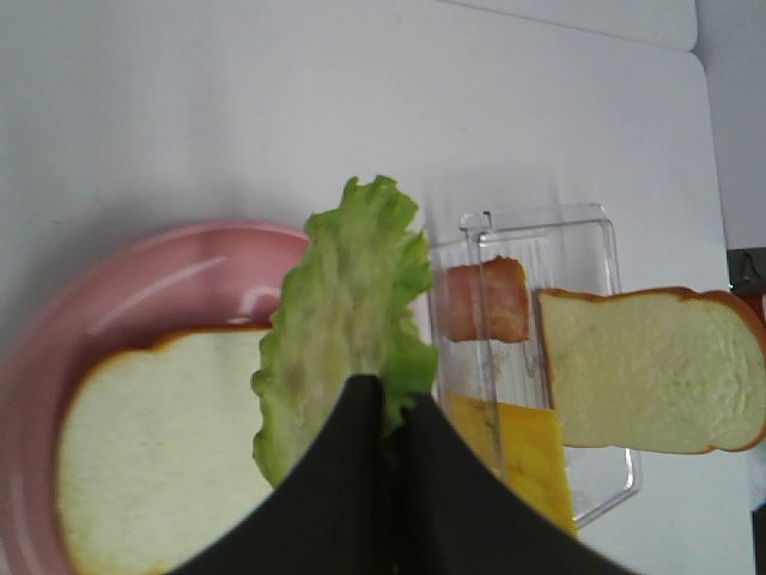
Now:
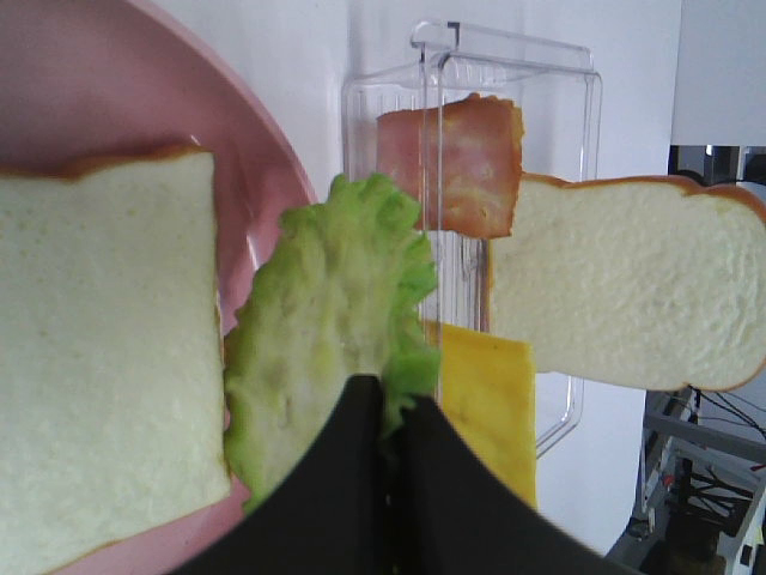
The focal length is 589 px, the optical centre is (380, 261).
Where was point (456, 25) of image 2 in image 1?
[488, 213]
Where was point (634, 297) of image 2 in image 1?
[659, 380]
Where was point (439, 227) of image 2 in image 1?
[489, 336]
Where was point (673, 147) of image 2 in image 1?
[734, 251]
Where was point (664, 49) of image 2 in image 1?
[699, 175]
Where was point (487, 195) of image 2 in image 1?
[512, 316]
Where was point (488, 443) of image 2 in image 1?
[539, 484]
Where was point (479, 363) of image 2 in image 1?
[525, 427]
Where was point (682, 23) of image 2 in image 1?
[715, 151]
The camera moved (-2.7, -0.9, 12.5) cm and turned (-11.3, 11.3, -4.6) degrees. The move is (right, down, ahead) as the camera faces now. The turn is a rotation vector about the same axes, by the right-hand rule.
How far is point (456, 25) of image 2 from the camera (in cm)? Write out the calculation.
Same point in image 1: (488, 213)
Lens distortion: small
Without the rotation = (488, 213) rotated by (11.3, -11.3, 4.6) degrees = (380, 99)
Disparity in x = 380 - 456 = -76 px
Pixels from centre = 380 - 380 = 0 px
Depth = (focal length · move right - pixels from centre · move ahead) / disparity = (589 · (-2.7) - 0 · 12.5) / (-76) = (-1590.3 - 0) / (-76) = -1590.3 / (-76) = 20.9 cm
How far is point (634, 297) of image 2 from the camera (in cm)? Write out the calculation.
Same point in image 1: (659, 380)
Lens distortion: small
Without the rotation = (659, 380) rotated by (11.3, -11.3, 4.6) degrees = (518, 274)
Disparity in x = 518 - 634 = -116 px
Pixels from centre = 518 - 380 = 138 px
Depth = (focal length · move right - pixels from centre · move ahead) / disparity = (589 · (-2.7) - 138 · 12.5) / (-116) = (-1590.3 - 1725) / (-116) = -3315.3 / (-116) = 28.6 cm
